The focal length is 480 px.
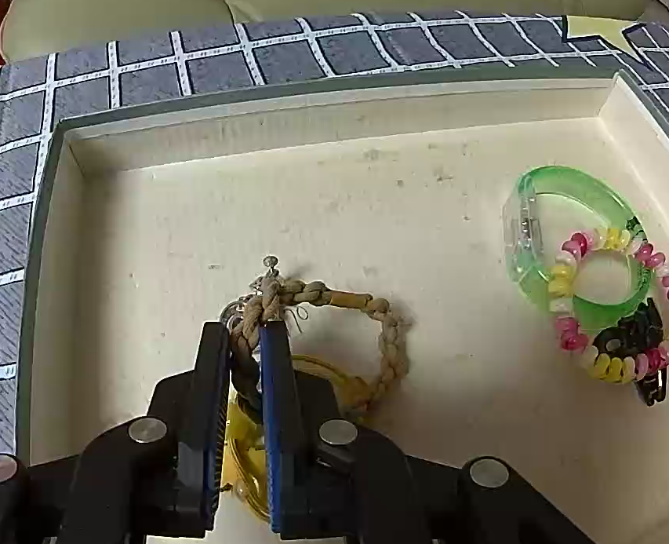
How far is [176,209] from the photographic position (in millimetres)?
187

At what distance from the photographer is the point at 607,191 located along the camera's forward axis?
19.8 cm

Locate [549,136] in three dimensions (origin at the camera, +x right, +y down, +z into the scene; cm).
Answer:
(11.8, -6.8, 23.5)

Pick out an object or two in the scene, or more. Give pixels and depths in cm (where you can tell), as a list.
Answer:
- tan braided rope bracelet (341, 320)
- thin yellow elastic band (243, 430)
- shallow cream-lined tray (400, 179): 20.6 cm

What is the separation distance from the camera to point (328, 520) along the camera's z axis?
73 millimetres

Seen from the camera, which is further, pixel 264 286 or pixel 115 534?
pixel 264 286

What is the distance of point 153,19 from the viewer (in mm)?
397

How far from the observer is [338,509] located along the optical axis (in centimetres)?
7.4

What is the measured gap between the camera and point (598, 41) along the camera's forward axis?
31.3cm

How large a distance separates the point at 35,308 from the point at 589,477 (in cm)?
19.5

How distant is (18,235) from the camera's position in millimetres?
177

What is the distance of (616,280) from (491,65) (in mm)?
163

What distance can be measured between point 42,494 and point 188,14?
467 mm

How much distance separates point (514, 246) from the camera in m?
0.187

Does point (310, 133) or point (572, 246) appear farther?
point (310, 133)

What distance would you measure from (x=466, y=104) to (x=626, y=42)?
0.237 m

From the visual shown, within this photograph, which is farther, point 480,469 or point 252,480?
point 252,480

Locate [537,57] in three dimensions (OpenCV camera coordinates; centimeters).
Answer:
(14.4, -13.7, 28.5)
